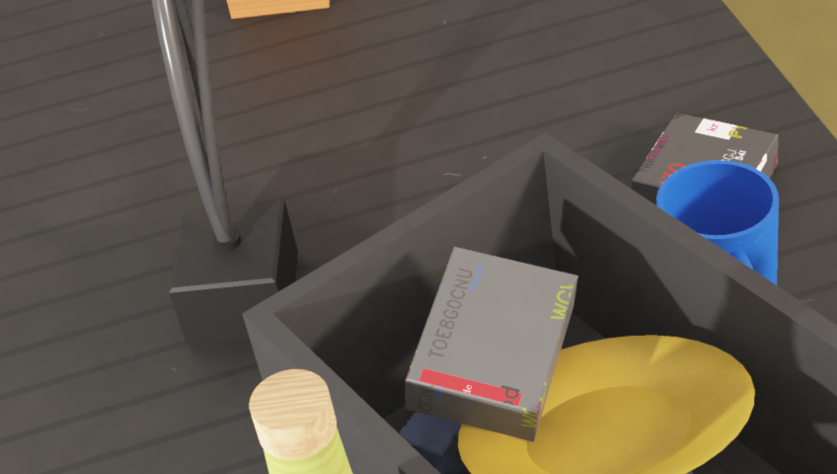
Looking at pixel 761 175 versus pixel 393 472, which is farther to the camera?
pixel 761 175

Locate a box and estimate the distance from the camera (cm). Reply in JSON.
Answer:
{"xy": [492, 344], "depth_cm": 74.4}

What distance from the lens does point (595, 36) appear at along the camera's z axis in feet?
3.646

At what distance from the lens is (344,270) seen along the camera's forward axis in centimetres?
78.3

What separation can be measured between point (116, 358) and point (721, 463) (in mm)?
368

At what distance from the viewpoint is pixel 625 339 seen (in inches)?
30.96

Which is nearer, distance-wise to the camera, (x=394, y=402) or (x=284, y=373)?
(x=284, y=373)

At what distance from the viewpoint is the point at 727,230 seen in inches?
35.41

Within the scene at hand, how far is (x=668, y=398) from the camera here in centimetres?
74.5

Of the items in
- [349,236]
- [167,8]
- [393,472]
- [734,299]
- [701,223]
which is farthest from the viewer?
[349,236]

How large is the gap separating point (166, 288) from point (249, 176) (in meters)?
0.114

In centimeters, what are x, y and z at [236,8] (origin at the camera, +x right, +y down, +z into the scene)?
(-14.1, -17.7, 118.6)

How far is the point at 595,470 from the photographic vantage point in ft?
2.312

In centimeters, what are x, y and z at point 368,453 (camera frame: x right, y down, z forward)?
(-2.3, 10.0, 71.0)

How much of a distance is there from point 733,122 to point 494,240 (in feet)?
0.827

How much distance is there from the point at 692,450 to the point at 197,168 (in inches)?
13.51

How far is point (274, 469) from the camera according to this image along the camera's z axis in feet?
1.899

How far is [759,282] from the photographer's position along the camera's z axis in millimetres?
735
